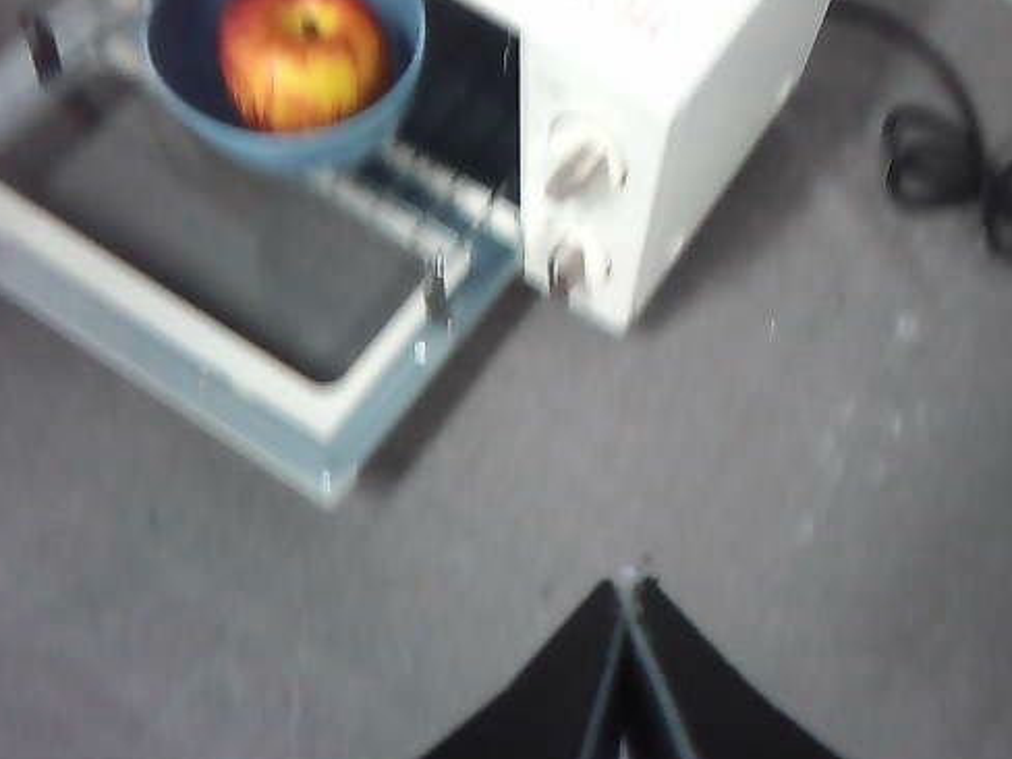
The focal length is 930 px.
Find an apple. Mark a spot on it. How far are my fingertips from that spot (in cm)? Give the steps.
Where the fingertips would meet: at (629, 602), depth ≈ 13.4 cm
Apple: at (301, 46), depth ≈ 39.4 cm
Forward = object depth − fingertip depth = 39.4 − 13.4 = 26.0 cm
Right of the fingertips ≈ -13.8 cm
Down from the fingertips ≈ -18.4 cm
Total distance = √(forward² + right² + down²) = √(26.0² + (-13.8)² + (-18.4)²) = 34.7 cm
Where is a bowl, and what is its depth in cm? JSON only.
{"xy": [200, 94], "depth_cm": 41.6}
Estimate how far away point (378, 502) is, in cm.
48.4
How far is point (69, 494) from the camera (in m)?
0.468
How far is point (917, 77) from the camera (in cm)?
63.0
